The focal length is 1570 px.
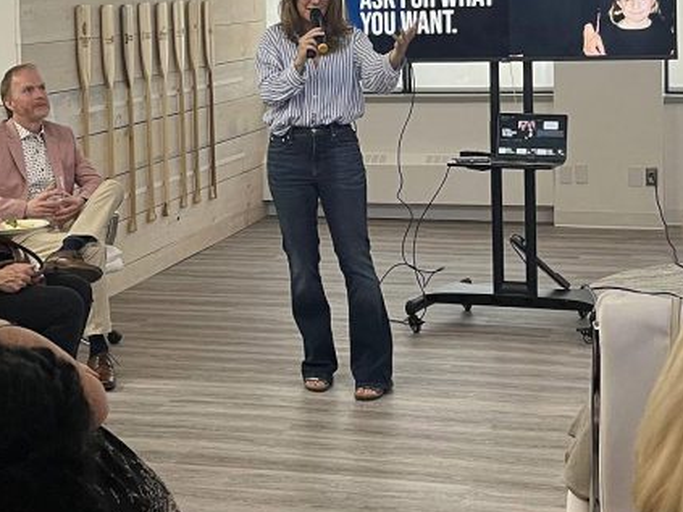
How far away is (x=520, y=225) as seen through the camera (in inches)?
385

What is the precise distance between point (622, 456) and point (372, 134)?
7.27 m

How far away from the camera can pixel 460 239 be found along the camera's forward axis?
944cm

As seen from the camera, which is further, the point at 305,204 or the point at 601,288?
the point at 601,288

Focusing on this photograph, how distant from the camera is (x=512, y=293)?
280 inches

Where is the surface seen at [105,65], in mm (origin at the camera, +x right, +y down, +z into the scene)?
(-1150, -929, 7623)

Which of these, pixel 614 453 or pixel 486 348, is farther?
pixel 486 348

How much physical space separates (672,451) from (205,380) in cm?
479

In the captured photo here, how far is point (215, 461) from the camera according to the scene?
5148 mm

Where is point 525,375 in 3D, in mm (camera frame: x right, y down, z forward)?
(722, 468, 6186)

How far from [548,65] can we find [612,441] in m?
6.95

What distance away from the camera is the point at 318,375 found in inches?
238

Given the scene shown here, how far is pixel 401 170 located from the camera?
10110 mm

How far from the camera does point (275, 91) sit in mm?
5802

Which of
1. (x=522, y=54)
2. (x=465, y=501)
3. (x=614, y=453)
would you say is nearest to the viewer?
(x=614, y=453)

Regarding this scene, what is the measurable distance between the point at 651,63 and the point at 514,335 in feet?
9.97

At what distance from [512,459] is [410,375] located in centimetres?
115

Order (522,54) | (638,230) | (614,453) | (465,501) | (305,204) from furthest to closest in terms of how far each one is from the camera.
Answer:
(638,230)
(522,54)
(305,204)
(465,501)
(614,453)

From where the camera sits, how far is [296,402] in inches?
231

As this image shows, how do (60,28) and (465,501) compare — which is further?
(60,28)

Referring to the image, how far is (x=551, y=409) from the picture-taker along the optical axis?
5.71 meters

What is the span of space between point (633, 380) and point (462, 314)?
172 inches

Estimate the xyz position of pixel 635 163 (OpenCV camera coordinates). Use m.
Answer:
(1.78, -0.56, 9.52)
